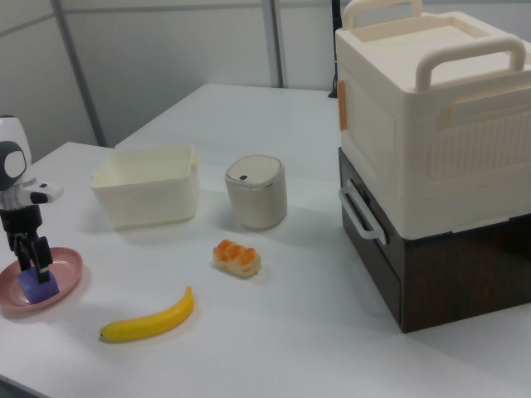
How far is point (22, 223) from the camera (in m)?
1.02
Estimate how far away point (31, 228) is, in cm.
103.1
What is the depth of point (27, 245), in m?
1.04
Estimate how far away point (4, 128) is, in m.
0.95
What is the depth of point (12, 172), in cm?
91.7
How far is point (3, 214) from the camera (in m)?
1.01
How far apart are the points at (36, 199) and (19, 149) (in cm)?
11.0
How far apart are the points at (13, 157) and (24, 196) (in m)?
0.10
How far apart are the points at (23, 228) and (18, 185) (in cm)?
9.2
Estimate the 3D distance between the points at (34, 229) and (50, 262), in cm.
7.6
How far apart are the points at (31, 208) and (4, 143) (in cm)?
15.9
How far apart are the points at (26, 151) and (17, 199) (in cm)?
9.7
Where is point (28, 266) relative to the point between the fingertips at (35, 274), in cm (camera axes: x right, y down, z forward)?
-2.8, -1.4, 3.0
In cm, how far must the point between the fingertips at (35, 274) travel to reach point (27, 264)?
4.4
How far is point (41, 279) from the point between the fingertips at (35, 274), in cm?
5.1
